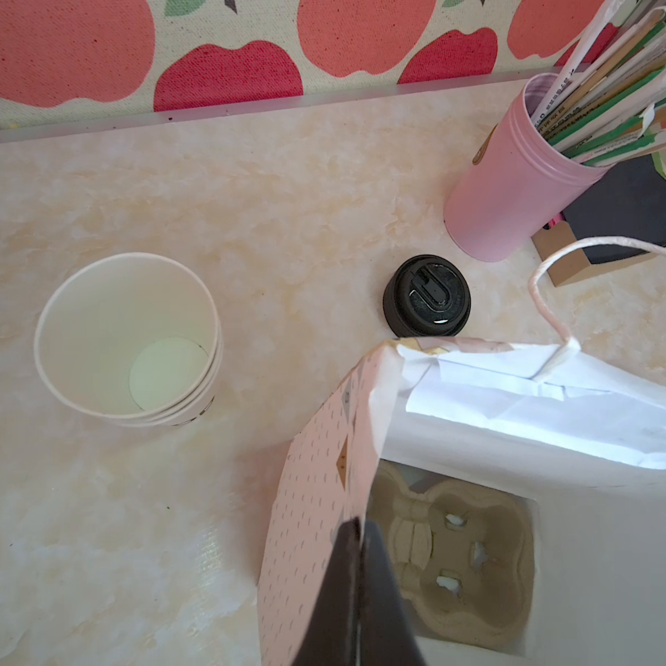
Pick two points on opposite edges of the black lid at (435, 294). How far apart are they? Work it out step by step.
Real size ~ 9.0 cm
Edges: (384, 296), (470, 294)
Size in the image = sqrt((470 - 384)**2 + (296 - 294)**2) = 86 px
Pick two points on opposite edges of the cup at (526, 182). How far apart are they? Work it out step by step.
Real size ~ 10.2 cm
Edges: (488, 137), (554, 216)
Size in the image = sqrt((554 - 488)**2 + (216 - 137)**2) = 103 px
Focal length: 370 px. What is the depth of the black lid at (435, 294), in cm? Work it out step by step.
Depth = focal length * real size / size in the image = 370 * 9.0 / 86 = 38.7 cm
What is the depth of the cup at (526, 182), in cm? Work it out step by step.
Depth = focal length * real size / size in the image = 370 * 10.2 / 103 = 36.6 cm
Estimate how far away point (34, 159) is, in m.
0.364
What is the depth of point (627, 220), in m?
0.491
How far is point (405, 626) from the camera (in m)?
0.062
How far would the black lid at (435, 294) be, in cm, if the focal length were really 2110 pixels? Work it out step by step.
Depth = focal length * real size / size in the image = 2110 * 9.0 / 86 = 220.8 cm
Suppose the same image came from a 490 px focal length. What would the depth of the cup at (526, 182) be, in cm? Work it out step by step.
Depth = focal length * real size / size in the image = 490 * 10.2 / 103 = 48.5 cm
